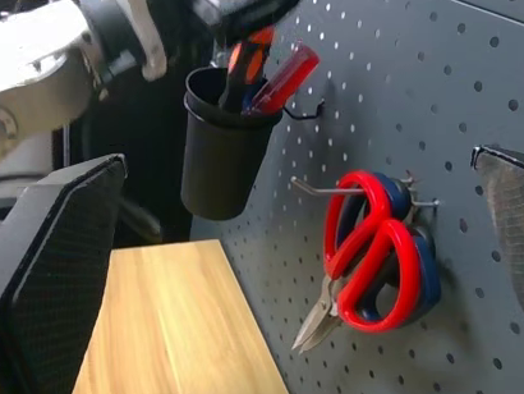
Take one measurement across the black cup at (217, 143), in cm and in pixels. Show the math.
Physical size: about 6.8 cm
Edge pixels: (187, 142), (267, 145)
Size in pixels = sqrt((267 - 187)^2 + (145 - 142)^2) = 80 px
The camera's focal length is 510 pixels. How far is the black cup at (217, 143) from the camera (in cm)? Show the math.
Depth = focal length * physical size / size in pixels = 510 * 6.8 / 80 = 43.4 cm
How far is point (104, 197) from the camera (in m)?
0.093
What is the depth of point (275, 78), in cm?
40.6
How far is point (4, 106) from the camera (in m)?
0.270
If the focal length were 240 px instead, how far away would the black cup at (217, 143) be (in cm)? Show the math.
Depth = focal length * physical size / size in pixels = 240 * 6.8 / 80 = 20.4 cm
